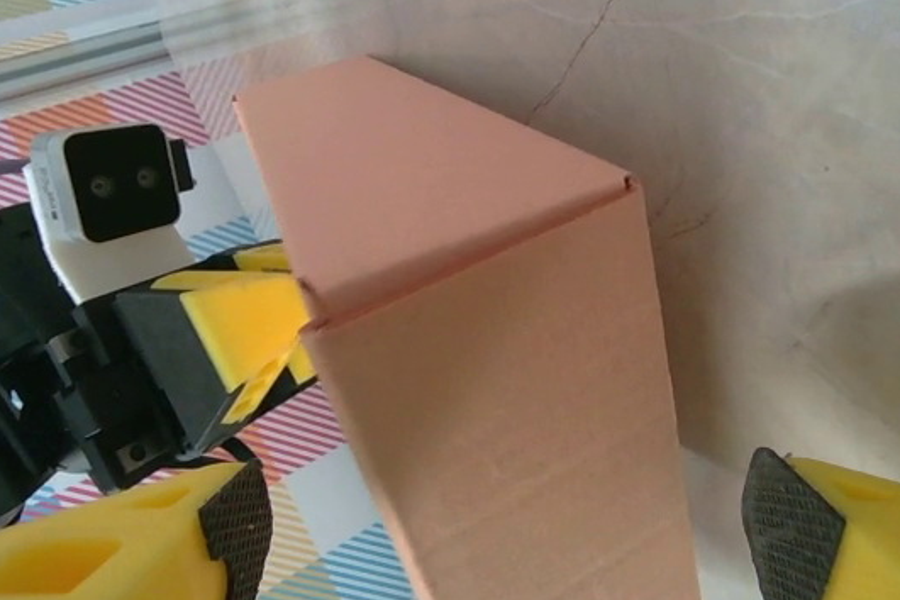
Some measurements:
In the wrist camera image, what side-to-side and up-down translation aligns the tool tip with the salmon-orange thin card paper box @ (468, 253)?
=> Jog 0.5 centimetres to the left and 3.5 centimetres up.
